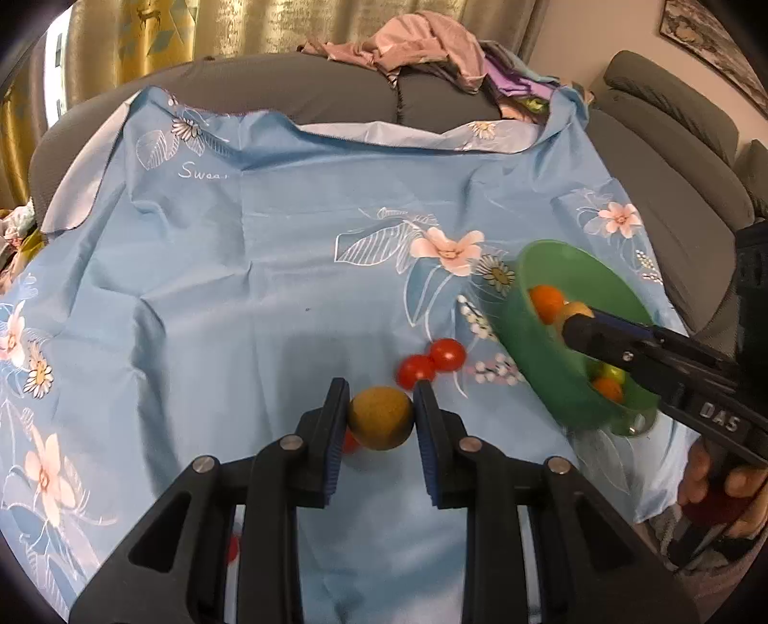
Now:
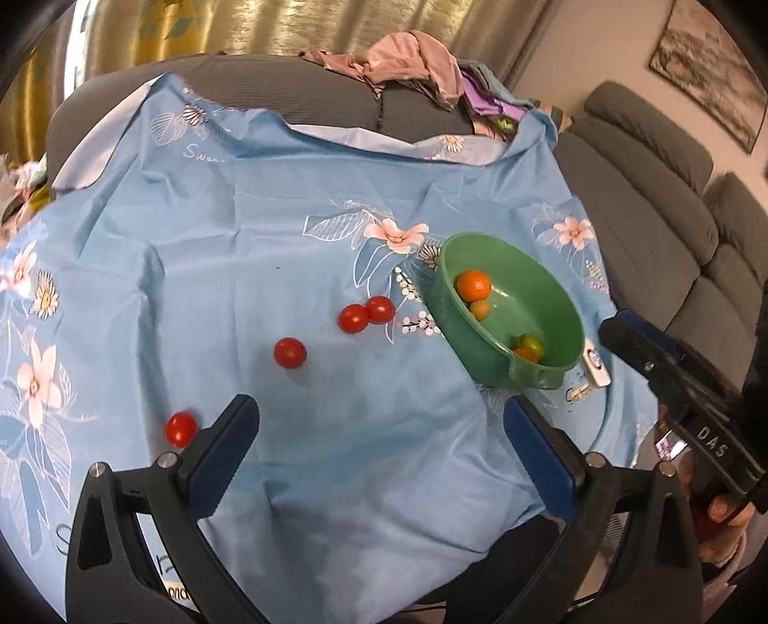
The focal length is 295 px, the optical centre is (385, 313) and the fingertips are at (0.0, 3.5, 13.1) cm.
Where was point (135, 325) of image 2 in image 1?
[135, 414]
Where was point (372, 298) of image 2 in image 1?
[436, 343]
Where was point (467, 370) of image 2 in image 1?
[560, 427]
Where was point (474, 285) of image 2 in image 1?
[550, 307]
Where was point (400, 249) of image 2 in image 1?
[458, 270]
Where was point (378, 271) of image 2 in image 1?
[437, 303]
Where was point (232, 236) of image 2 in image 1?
[243, 275]
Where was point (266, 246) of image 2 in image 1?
[288, 283]
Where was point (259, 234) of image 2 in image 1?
[277, 268]
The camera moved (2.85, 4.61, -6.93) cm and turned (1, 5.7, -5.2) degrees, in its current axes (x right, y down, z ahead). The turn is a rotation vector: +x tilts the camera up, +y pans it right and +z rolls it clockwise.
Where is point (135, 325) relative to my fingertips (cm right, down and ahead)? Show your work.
Match in image 1: (135, 414)
Lens distortion: too large to triangulate
Depth ≈ 18.7 cm
Right of the camera ≈ -21.7 cm
Down from the camera ≈ 1.0 cm
From the fingertips = (right, down, depth) - fingertips = (-21.7, 1.0, 18.7) - (0.0, 3.5, 13.1) = (-21.7, -2.5, 5.6) cm
Would closing now pinch that exact spot? no
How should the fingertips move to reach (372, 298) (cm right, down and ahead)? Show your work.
Match in image 1: (436, 343)
Lens distortion: small
With the camera's turn undone = (436, 343) rotated by (-1, -5.7, 5.2) degrees = (403, 351)
Disparity in y = 351 - 298 = 53 px
Pixels from centre = 351 - 313 = 38 px
Depth = (focal length · move down - pixels from centre · move ahead) / disparity = (295 · 4.61 - 38 · (-6.93)) / 53 = (1359.95 - (-263.34)) / 53 = 1623.29 / 53 = 30.6 cm
Right of the camera = (x - centre x) · depth / focal length = (372 - 385) · 30.6 / 295 = -1.3 cm
Down from the camera = (y - centre y) · depth / focal length = (298 - 313) · 30.6 / 295 = -1.6 cm
From the fingertips = (right, down, depth) - fingertips = (-1.3, -1.6, 30.6) - (0.0, 3.5, 13.1) = (-1.3, -5.1, 17.5) cm
Would closing now pinch that exact spot? no
